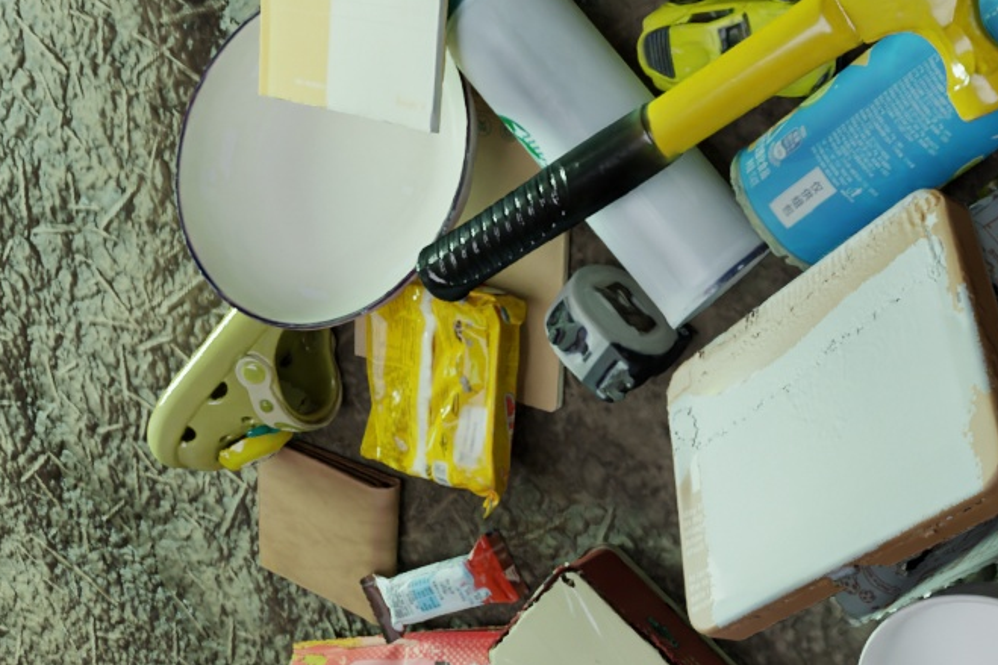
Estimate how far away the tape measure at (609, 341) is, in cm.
71.0
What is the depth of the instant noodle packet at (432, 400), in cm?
78.0
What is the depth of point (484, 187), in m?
0.773
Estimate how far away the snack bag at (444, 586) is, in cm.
84.4
